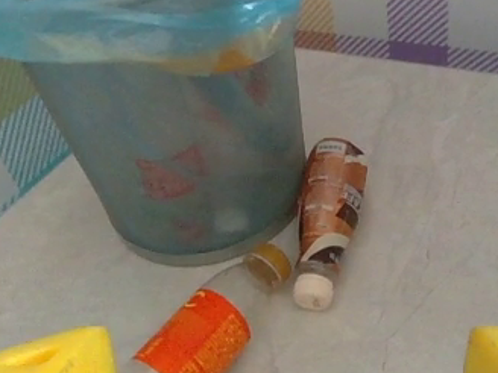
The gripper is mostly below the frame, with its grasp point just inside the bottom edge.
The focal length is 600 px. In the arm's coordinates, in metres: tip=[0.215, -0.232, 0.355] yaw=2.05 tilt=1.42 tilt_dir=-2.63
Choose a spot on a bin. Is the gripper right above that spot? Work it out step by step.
Bin: at (160, 67)
Where the gripper would land: below the picture
Offset right in the picture: about -0.105 m
Offset up in the picture: about 0.306 m
Picture right, in the arm's axes = (cos(yaw), sin(yaw)) = (cos(2.05), sin(2.05)) = (-0.461, 0.887)
Picture up, in the arm's axes = (-sin(yaw), cos(yaw)) = (-0.887, -0.461)
Move = offset right * picture right + offset up * picture up = -0.105 * (-0.461, 0.887) + 0.306 * (-0.887, -0.461) = (-0.223, -0.234) m
Goal = tip + move = (0.215, -0.232) + (-0.223, -0.234) = (-0.008, -0.466) m
Distance to move = sqrt((-0.223)^2 + (-0.234)^2) = 0.323 m
Lined up (within 0.02 m)? 0.323 >= 0.02, so no
